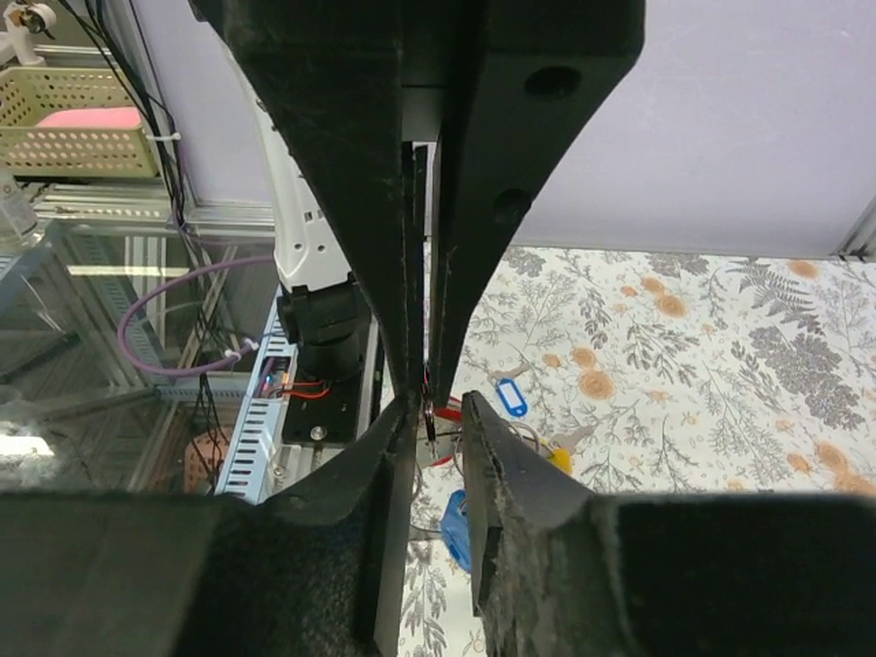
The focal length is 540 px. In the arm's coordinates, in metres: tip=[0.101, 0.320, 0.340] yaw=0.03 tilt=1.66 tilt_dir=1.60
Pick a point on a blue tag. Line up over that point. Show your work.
Blue tag: pixel (509, 393)
Spot straight below the gripper: (440, 401)
Error right in the image ≈ 0.085 m
Error up in the image ≈ 0.268 m
Image right, in the arm's axes = (cos(yaw), sin(yaw)) = (cos(0.03), sin(0.03)) = (1.000, 0.030)
Image up, in the arm's axes = (-sin(yaw), cos(yaw)) = (-0.030, 1.000)
Move = error right · image right + error up · image up = 0.085 · (1.000, 0.030) + 0.268 · (-0.030, 1.000) = (0.077, 0.271) m
Goal = tip + move = (0.101, 0.320) + (0.077, 0.271) = (0.178, 0.591) m
Distance to move = √(0.077² + 0.271²) = 0.282 m
Lined up before moving (within 0.02 m)? 0.282 ≥ 0.02, so no
